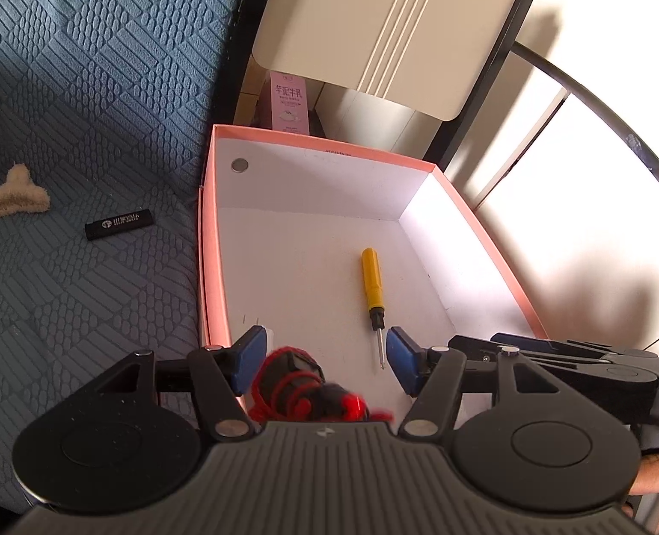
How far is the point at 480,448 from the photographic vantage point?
52 millimetres

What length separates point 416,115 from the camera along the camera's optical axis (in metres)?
0.729

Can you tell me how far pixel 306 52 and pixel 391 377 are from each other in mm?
356

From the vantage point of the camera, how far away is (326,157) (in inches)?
14.45

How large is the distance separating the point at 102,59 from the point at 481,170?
1.930ft

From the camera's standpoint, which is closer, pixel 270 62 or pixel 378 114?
pixel 270 62

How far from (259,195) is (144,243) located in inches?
5.97

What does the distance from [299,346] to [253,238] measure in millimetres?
141

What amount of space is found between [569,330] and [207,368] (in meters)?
0.486

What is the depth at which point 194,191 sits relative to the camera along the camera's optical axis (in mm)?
366

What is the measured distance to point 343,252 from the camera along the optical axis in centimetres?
41.3

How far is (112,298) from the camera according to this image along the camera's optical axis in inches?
10.20

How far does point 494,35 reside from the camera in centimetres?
30.5

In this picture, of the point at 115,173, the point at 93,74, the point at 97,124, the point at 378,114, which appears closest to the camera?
the point at 93,74

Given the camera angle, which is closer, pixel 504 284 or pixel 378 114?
pixel 504 284

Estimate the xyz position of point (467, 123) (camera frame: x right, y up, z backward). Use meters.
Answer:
(0.202, 0.208, -0.402)

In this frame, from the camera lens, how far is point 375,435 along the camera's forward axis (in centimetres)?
5.9

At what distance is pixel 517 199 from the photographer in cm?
45.4

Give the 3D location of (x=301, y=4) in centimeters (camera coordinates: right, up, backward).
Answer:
(-2.7, 25.9, -23.6)

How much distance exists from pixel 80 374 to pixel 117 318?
6.8 centimetres

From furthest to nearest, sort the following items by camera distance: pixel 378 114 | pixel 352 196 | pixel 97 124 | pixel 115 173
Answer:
pixel 378 114
pixel 352 196
pixel 115 173
pixel 97 124

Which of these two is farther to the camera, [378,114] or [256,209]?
[378,114]

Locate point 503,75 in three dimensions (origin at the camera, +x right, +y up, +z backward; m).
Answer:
(0.314, 0.342, -0.438)
